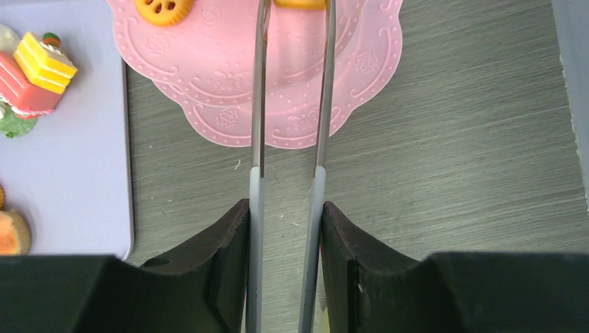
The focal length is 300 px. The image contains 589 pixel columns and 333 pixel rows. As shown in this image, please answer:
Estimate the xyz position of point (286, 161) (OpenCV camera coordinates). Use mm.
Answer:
(-5, -9, 316)

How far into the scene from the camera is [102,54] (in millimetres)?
329

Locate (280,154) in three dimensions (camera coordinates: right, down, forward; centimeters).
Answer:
(-1.1, -1.7, 31.7)

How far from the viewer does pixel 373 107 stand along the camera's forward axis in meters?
0.303

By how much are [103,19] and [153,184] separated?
0.189 meters

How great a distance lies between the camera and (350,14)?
7.80 inches

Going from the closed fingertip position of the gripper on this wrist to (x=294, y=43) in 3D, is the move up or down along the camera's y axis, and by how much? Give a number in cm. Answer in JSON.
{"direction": "up", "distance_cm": 10.2}

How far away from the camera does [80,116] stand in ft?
1.106

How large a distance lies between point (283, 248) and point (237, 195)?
3.00 inches

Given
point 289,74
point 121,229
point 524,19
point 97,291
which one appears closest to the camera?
point 97,291

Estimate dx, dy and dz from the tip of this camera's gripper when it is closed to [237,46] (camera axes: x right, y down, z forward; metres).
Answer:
(-0.035, -0.105, 0.061)

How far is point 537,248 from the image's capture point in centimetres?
29.3

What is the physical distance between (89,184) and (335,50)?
12.29 inches

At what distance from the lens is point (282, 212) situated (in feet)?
1.052

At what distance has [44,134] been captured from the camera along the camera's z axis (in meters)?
0.343

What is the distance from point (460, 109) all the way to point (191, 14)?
0.839ft

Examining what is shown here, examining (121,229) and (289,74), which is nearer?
(289,74)

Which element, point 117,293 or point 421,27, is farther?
point 421,27

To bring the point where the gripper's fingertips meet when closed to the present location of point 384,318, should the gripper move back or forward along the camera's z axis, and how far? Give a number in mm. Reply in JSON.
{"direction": "back", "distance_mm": 92}

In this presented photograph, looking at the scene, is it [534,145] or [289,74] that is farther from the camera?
[534,145]

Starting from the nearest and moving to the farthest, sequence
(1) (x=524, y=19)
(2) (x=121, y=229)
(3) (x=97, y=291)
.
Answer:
(3) (x=97, y=291) → (1) (x=524, y=19) → (2) (x=121, y=229)

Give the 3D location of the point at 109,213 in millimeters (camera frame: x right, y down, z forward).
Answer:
(-208, 49, 341)

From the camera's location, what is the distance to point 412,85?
0.973ft

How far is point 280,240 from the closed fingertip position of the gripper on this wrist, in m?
0.183

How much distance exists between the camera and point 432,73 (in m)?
0.294

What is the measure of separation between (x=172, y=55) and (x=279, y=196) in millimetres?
170

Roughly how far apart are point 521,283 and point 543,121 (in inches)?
13.34
